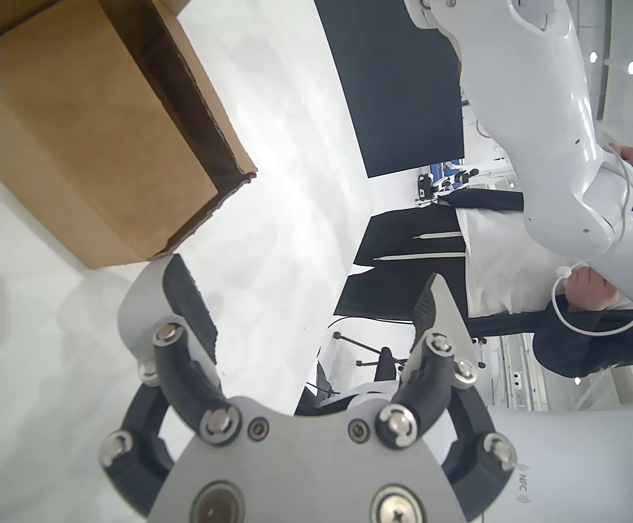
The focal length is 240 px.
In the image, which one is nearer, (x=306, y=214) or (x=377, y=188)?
(x=306, y=214)

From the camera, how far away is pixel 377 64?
2.678 feet

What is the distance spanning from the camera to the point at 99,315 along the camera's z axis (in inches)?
5.35

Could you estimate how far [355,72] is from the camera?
85.5cm

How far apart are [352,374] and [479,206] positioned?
6.062 feet

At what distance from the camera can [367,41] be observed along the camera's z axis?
78.1cm

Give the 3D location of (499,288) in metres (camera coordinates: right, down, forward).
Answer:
(0.476, 0.060, 0.573)

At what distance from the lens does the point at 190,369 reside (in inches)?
2.70

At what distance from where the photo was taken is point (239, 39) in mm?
236

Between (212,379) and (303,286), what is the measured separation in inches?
9.75

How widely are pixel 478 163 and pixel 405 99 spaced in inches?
239.37

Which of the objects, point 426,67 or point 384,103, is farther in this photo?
point 384,103

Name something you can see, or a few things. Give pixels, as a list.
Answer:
- carton (98, 147)

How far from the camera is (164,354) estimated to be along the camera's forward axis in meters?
0.071

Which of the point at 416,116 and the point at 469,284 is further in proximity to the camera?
the point at 416,116

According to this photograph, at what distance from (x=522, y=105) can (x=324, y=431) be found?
284mm

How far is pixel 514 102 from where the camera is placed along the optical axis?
187 millimetres

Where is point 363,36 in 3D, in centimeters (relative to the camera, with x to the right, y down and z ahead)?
(18.9, -79.1, 77.5)
